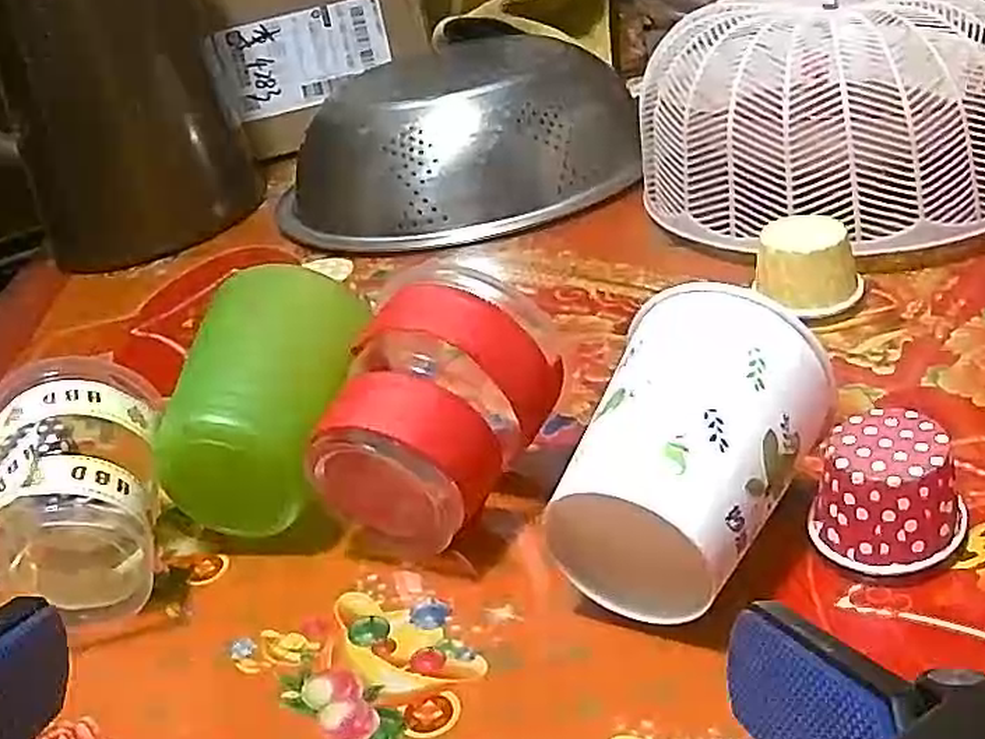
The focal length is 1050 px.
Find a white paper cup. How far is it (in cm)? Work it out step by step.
Location: (720, 390)
Edges: (611, 611), (767, 300)
Size in pixels = sqrt((767 - 611)**2 + (611 - 300)**2) = 348 px
True size ~ 9.8 cm
Distance from the camera = focal length * true size / size in pixels = 1050 * 9.8 / 348 = 29.6 cm
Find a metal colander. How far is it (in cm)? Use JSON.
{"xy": [486, 137], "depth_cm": 57.0}
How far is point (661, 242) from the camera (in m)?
0.51
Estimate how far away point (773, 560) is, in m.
0.29
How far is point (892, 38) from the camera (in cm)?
41.6
